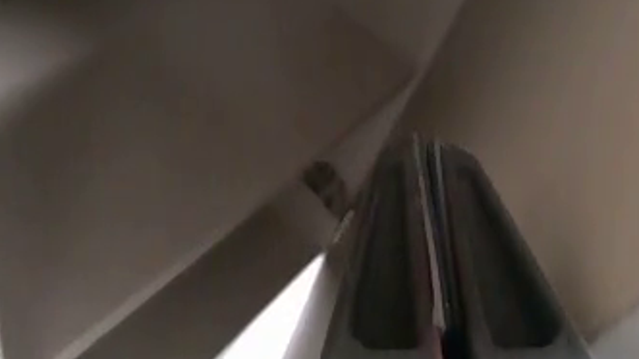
Point (172, 329) sits deeper in the scene than point (323, 49), by 100 mm.
Measured from the camera, point (78, 149) is 370 mm away.
By my estimate, point (126, 53) is 435 mm from the camera.
Relative to the camera, point (4, 122) sits at a depth of 366 mm.
Between point (126, 53) and point (172, 329), the distance is 286 mm.
